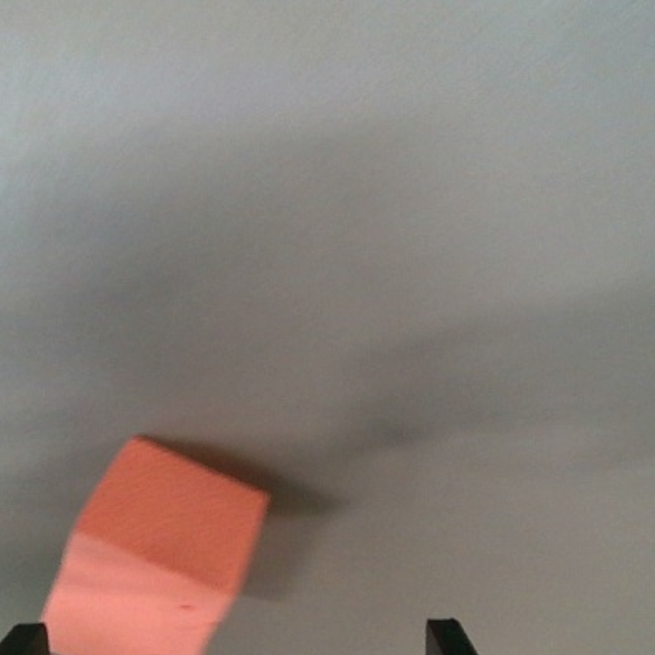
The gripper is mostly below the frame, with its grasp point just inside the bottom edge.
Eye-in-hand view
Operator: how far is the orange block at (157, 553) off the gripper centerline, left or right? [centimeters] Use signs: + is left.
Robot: 3.0
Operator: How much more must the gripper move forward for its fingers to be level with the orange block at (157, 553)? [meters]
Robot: 0.052
